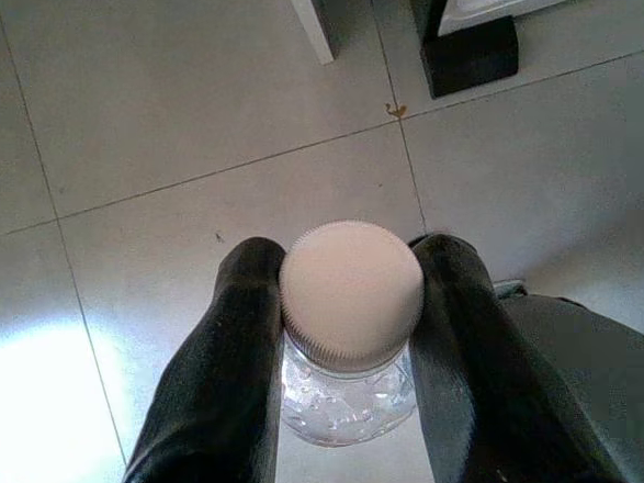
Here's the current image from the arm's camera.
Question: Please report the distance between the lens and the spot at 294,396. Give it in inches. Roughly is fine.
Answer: 4 inches

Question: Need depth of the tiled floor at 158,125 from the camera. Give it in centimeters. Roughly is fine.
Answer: 68 centimeters

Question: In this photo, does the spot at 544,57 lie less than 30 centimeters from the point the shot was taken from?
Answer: no

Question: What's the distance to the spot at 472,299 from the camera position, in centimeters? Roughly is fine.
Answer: 7 centimeters

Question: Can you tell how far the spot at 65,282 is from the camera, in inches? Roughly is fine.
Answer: 29 inches

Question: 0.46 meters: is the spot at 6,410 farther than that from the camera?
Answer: yes

